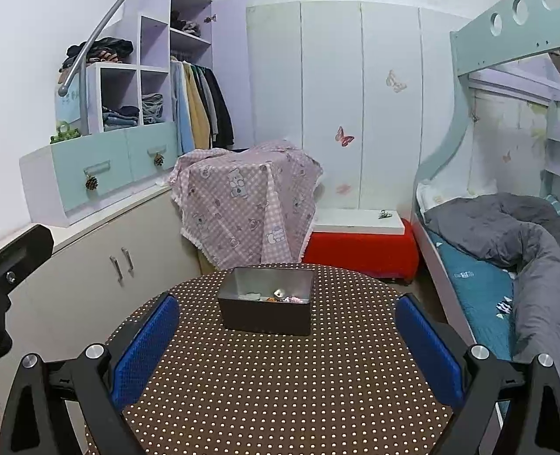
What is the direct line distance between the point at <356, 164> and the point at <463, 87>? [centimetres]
93
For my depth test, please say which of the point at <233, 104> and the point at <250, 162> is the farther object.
point at <233, 104>
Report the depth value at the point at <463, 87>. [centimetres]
125
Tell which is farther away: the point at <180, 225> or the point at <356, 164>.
point at <356, 164>
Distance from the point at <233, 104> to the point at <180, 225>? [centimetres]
90
